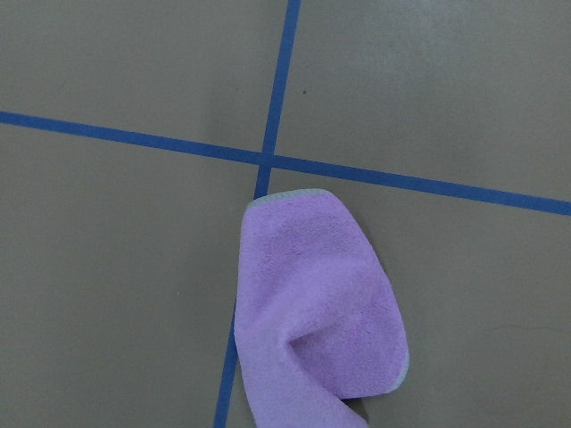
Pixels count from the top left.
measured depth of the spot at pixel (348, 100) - 32.0 centimeters.
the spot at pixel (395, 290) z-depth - 32.0 centimeters.
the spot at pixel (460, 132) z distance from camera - 31.1 centimeters.
